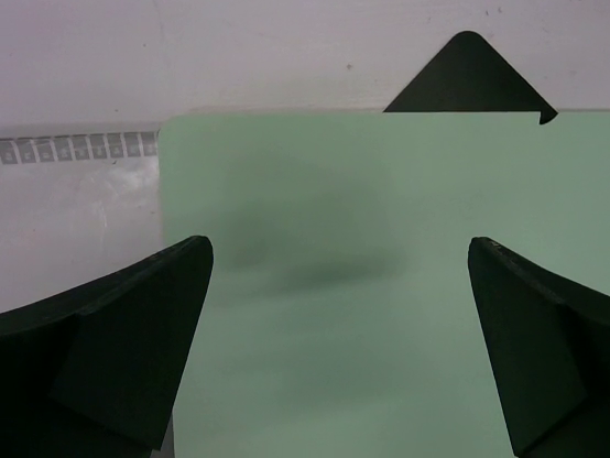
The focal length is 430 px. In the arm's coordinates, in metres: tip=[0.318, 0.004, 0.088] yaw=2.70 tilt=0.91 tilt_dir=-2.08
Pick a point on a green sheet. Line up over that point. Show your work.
Green sheet: at (338, 348)
Going straight down, the gripper lands at: (331, 233)
Error right in the picture ≈ 0.004 m
Error up in the picture ≈ -0.061 m
Picture right, in the arm's axes = (cos(yaw), sin(yaw)) = (cos(2.70), sin(2.70)) = (-0.904, 0.427)
Picture up, in the arm's axes = (-sin(yaw), cos(yaw)) = (-0.427, -0.904)
Move = error right × picture right + error up × picture up = 0.004 × (-0.904, 0.427) + (-0.061) × (-0.427, -0.904) = (0.022, 0.057) m
Goal = tip + move = (0.318, 0.004) + (0.022, 0.057) = (0.340, 0.061) m
Length of the move = √(0.022² + 0.057²) = 0.061 m
Lined up before moving (within 0.02 m)? 0.061 ≥ 0.02, so no
